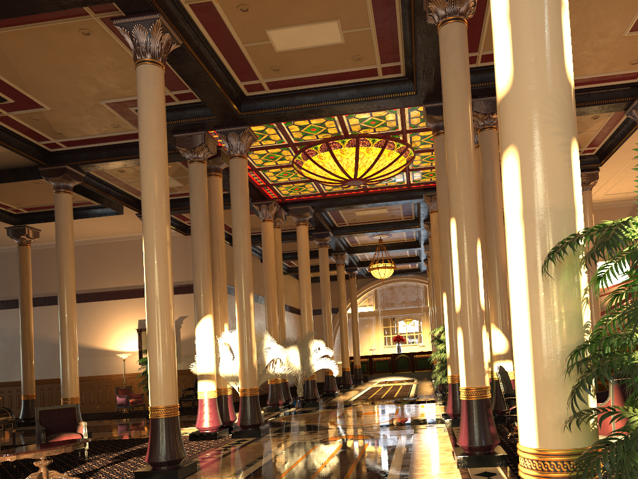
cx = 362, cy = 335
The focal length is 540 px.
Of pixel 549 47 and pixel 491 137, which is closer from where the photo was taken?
pixel 549 47

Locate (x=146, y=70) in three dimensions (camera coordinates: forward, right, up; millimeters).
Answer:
(6986, -2820, 3418)

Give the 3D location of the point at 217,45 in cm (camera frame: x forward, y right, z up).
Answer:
(818, -224, 438)

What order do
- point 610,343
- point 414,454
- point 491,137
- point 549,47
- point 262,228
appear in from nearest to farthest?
point 610,343 < point 549,47 < point 414,454 < point 491,137 < point 262,228

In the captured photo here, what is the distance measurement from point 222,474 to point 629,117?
1110cm

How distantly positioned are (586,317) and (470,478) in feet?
12.3

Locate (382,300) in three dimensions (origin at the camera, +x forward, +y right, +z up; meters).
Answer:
(31.94, 1.18, 2.07)

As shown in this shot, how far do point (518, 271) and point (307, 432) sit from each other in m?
8.30

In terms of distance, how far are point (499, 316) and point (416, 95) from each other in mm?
4213

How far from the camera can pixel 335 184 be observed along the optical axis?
13.3 meters

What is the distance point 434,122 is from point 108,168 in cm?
723

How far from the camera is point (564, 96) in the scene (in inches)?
94.9

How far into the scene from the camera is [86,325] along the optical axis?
19.6 m

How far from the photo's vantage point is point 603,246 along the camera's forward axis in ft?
6.04

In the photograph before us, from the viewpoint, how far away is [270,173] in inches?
543

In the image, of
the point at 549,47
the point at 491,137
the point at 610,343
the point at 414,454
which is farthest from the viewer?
the point at 491,137

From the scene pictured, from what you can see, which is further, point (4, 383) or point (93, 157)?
point (4, 383)

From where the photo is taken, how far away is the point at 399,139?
12089mm

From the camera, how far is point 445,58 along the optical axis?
6598 mm

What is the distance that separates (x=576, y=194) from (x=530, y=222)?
9.4 inches

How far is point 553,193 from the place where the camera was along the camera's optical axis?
2.38 meters

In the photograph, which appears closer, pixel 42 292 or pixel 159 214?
pixel 159 214

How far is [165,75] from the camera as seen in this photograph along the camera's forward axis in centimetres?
891
